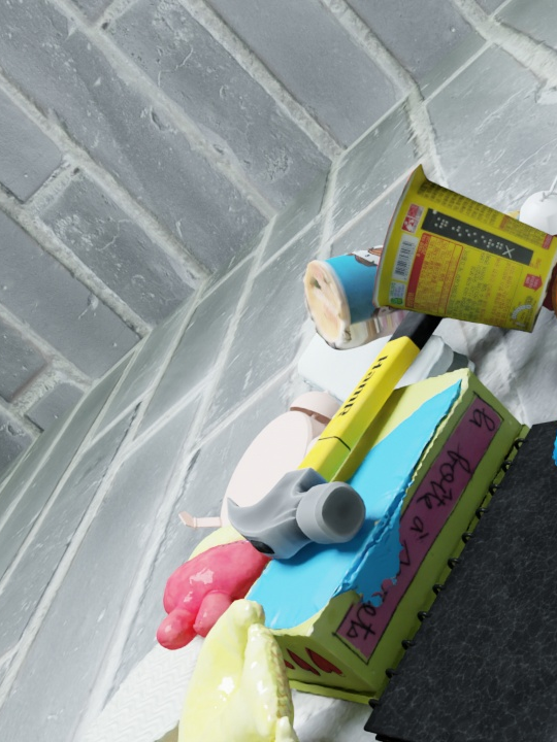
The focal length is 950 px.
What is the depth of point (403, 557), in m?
0.606
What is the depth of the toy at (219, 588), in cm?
69.0
